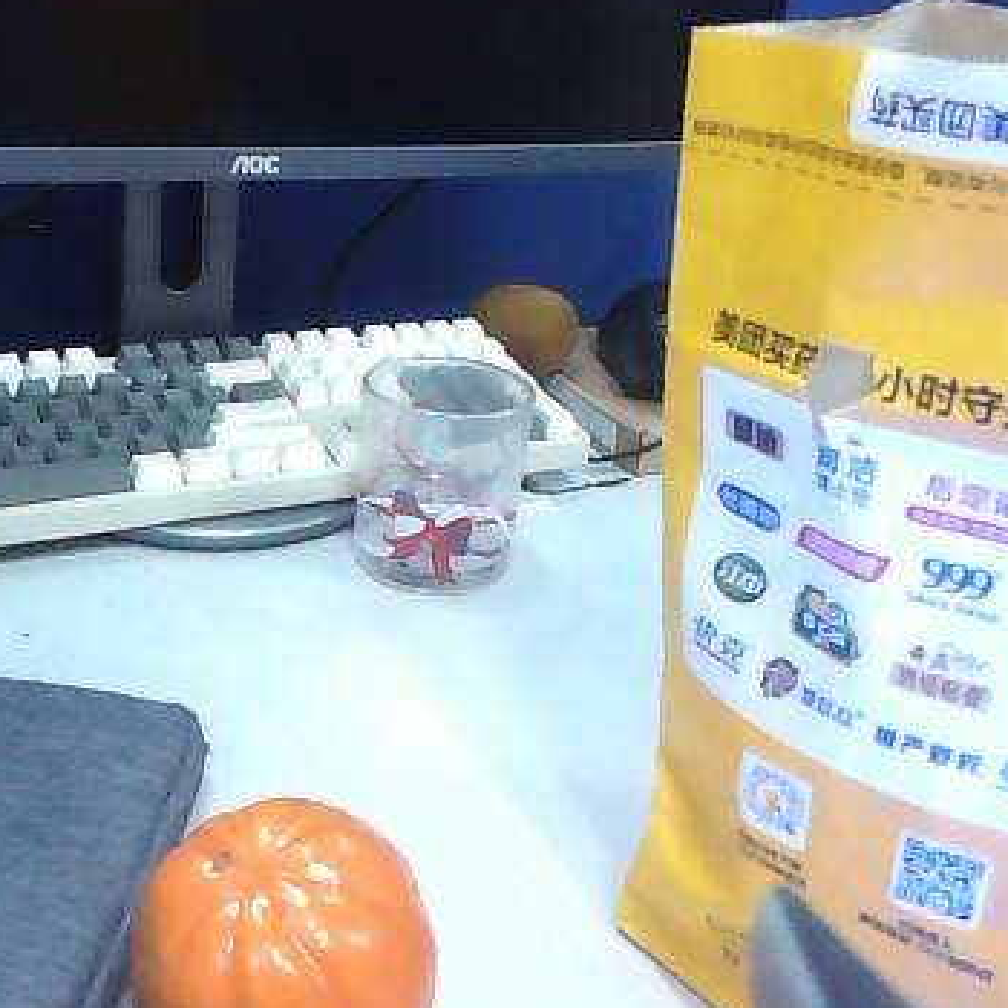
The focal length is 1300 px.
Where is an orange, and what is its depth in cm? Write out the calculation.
Position in the image: (280, 943)
Opposite edges: (136, 933), (433, 933)
Span in pixels = 433 - 136 = 297 px
Actual span: about 7.3 cm
Distance from the camera = focal length * actual span / span in pixels = 1300 * 7.3 / 297 = 32.0 cm
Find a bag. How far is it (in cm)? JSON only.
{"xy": [974, 548], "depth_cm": 27.2}
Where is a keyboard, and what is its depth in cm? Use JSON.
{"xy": [64, 444], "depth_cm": 60.7}
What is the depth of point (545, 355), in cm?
78.1
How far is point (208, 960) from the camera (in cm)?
30.5
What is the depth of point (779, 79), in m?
0.281
